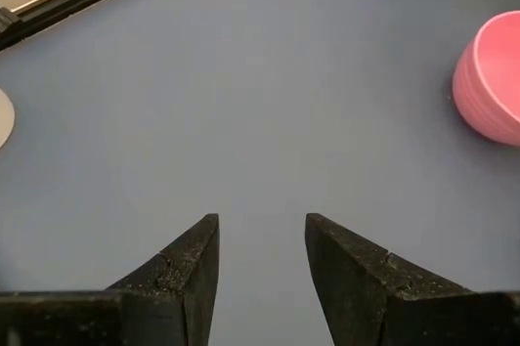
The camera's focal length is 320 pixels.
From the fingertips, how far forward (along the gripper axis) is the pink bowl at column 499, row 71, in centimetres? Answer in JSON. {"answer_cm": 30.3}
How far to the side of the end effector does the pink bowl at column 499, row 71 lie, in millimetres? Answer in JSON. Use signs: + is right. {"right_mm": 310}
